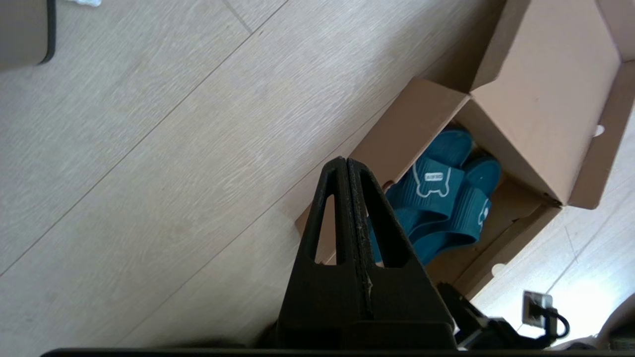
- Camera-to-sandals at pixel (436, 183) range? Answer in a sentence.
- The sandals at pixel (436, 183) sit about 503 millimetres away.
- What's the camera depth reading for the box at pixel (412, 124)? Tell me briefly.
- Roughly 425 millimetres from the viewpoint.
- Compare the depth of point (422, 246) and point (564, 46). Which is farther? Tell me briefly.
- Point (422, 246), by depth.
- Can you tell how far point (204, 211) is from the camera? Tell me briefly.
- Around 485 millimetres.
